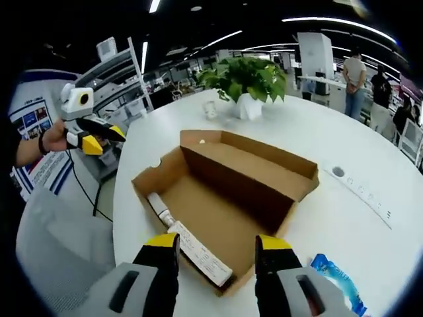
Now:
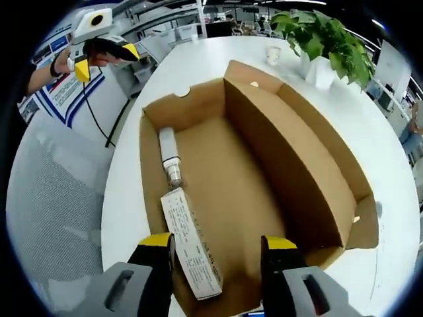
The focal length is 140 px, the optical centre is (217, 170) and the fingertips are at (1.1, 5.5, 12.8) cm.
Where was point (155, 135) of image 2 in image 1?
[146, 200]
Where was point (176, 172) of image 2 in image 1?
[170, 218]
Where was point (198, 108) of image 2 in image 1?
[171, 172]
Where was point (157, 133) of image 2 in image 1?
[146, 198]
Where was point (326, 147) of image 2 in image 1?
[269, 160]
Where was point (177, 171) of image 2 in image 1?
[171, 218]
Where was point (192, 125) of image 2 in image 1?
[170, 186]
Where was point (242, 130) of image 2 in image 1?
[206, 177]
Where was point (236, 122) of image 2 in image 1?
[199, 173]
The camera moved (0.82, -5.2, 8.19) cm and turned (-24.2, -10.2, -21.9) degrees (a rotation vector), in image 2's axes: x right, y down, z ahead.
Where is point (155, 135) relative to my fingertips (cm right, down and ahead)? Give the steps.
In image 1: (146, 200)
Lens distortion: too large to triangulate
Estimated depth ≈ 23.0 cm
Right of the camera ≈ -11.1 cm
Down from the camera ≈ -6.2 cm
From the fingertips = (right, down, depth) - fingertips = (-11.1, -6.2, 23.0) - (1.1, 5.5, 12.8) = (-12.2, -11.7, 10.2) cm
Would the fingertips close on that exact spot? no
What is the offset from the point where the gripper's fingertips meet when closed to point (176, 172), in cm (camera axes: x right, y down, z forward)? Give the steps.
In image 1: (170, 218)
Lens distortion: too large to triangulate
Estimated depth ≈ 20.4 cm
Right of the camera = (x - centre x) · depth / focal length = (176 - 217) · 20.4 / 140 = -6.0 cm
Down from the camera = (y - centre y) · depth / focal length = (172 - 170) · 20.4 / 140 = 0.3 cm
From the fingertips = (right, down, depth) - fingertips = (-6.0, 0.3, 20.4) - (1.1, 5.5, 12.8) = (-7.1, -5.2, 7.6) cm
Would the fingertips close on that exact spot? no
